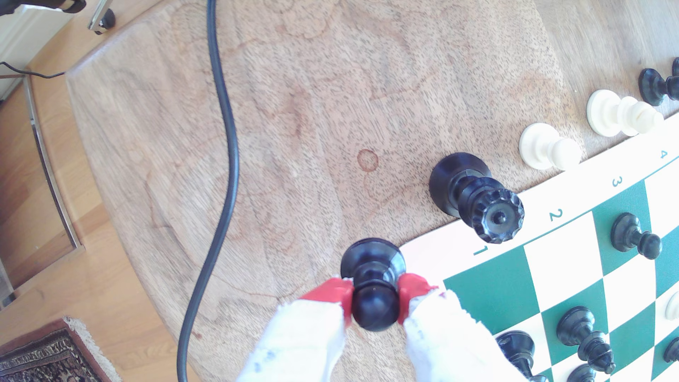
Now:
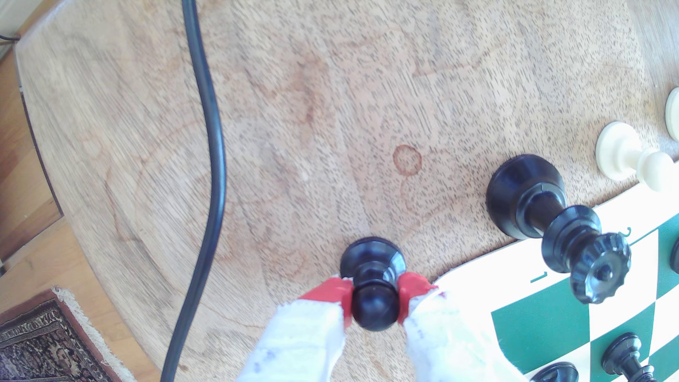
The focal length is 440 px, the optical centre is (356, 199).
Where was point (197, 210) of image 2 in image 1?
[216, 201]
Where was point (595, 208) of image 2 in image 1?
[522, 192]
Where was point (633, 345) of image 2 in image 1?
[585, 316]
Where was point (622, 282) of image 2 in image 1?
[517, 226]
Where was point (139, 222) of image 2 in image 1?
[172, 212]
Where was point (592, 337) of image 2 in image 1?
[542, 309]
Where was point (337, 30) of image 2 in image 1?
[316, 70]
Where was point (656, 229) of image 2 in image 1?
[589, 211]
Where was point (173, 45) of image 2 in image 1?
[201, 81]
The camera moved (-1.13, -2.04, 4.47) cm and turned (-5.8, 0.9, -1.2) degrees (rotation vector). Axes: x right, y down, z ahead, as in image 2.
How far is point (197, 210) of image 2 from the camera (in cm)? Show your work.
Match in image 1: (216, 201)
Lens distortion: too large to triangulate
Estimated depth ≈ 12.0 cm
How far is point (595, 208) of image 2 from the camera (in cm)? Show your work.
Match in image 1: (522, 192)
Lens distortion: too large to triangulate
Estimated depth ≈ 11.9 cm
